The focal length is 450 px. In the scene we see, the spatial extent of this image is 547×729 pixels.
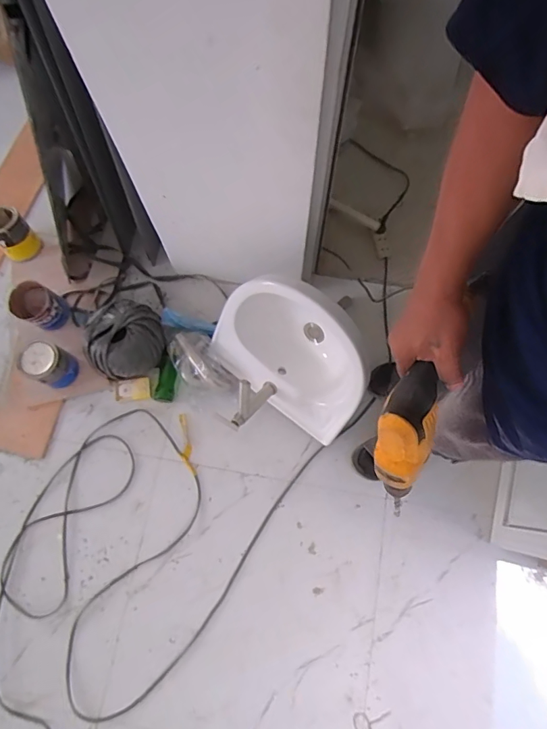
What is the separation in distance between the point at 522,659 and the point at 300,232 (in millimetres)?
1107

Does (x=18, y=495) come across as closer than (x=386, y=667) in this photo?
No

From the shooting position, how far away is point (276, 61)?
63.2cm

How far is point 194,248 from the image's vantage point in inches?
45.08

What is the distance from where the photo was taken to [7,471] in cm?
119.2

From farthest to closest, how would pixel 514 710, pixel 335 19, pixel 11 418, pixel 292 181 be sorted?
pixel 11 418, pixel 514 710, pixel 292 181, pixel 335 19

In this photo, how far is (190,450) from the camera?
3.897 feet

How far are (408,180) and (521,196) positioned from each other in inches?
49.51

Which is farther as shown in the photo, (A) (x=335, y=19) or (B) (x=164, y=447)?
(B) (x=164, y=447)

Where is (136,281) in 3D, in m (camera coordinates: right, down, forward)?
(-0.402, -0.244, 1.325)

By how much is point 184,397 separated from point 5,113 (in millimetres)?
1272

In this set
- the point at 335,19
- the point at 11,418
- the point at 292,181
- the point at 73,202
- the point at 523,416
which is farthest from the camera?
the point at 73,202

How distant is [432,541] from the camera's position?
1125 mm

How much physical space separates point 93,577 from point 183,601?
229 millimetres

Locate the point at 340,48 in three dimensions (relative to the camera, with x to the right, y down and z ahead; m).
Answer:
(0.094, -0.444, 0.636)

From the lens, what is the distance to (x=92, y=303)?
1281 millimetres

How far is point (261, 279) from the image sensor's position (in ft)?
3.377

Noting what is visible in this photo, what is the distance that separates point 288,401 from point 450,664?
71.1cm

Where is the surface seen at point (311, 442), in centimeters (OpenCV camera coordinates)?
(10.0, 20.4, 118.7)

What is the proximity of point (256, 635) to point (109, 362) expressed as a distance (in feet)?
2.461

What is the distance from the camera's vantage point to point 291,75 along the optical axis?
65.3 cm

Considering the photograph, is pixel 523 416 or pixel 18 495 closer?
pixel 523 416

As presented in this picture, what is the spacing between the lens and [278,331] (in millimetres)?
1172
